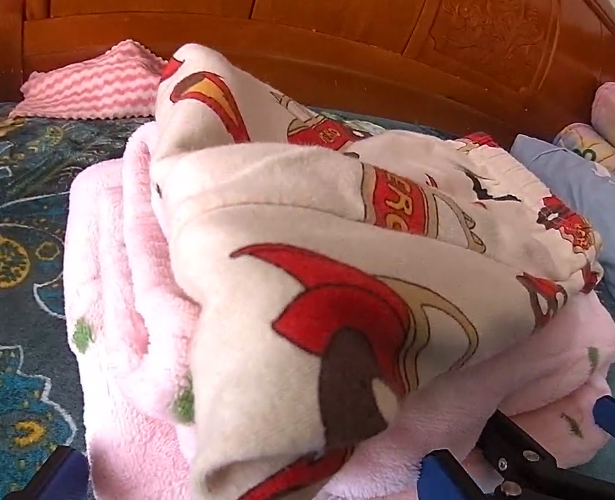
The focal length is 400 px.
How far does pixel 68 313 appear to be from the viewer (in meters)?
0.141

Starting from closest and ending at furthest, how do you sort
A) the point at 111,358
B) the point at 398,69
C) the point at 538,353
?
1. the point at 111,358
2. the point at 538,353
3. the point at 398,69

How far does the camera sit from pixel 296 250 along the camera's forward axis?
64mm

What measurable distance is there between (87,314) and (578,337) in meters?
0.198

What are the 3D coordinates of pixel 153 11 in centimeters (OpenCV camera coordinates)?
(-18.4, -33.0, 43.4)

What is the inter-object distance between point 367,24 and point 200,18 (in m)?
0.261

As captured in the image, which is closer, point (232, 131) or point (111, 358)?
point (111, 358)

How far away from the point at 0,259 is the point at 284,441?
0.223m

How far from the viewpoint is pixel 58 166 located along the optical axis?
272 mm

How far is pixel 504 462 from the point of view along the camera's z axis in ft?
0.363

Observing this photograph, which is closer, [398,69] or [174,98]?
[174,98]

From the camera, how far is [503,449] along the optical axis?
112 millimetres

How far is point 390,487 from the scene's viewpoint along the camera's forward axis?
96mm

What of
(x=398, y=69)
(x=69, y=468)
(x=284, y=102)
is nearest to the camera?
(x=69, y=468)

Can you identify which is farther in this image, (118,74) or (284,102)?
(118,74)

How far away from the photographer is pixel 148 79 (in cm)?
40.4

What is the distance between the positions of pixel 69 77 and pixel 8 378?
0.398 metres

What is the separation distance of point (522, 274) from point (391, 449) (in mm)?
75

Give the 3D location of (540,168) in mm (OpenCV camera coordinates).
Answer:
(369, -144, 548)

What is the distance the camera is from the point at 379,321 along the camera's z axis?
0.062m

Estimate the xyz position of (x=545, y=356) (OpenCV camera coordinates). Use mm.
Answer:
(92, 35, 128)

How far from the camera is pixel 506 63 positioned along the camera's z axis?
0.713 m

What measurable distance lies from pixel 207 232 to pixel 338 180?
0.042 metres
